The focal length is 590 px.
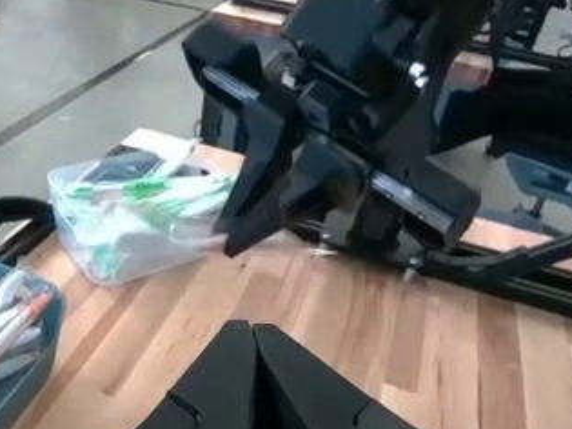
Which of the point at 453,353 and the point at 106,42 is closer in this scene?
the point at 453,353

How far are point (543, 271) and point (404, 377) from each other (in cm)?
28.9

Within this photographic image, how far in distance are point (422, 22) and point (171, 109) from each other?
3219mm

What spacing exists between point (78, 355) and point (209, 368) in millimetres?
513

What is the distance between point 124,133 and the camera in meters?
3.056

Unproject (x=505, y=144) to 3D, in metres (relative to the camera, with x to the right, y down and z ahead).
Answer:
(0.680, -0.216, 1.998)

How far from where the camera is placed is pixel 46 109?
10.353ft

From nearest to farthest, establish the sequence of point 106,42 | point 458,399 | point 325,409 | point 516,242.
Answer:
point 325,409
point 458,399
point 516,242
point 106,42

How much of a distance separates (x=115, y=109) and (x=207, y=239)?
2798mm

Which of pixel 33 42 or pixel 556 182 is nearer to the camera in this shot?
pixel 556 182

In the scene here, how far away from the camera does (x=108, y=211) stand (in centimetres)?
66.1

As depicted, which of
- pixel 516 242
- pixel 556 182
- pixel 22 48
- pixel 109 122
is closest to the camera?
pixel 516 242

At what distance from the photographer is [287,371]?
0.274 feet

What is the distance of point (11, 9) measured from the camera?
4.685 m

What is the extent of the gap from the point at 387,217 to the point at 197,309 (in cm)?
27.4

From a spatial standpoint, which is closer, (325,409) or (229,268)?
(325,409)

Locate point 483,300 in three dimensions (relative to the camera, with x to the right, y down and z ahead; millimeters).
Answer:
(238, 107, 757)

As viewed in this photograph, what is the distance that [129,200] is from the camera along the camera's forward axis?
680 millimetres

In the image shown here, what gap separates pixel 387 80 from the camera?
315 mm

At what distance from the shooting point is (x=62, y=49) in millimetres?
4072

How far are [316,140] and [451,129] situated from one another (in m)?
1.761

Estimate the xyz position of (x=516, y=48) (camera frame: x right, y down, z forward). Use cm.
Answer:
(66.7, -48.6, 189.2)

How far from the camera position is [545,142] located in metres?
1.955
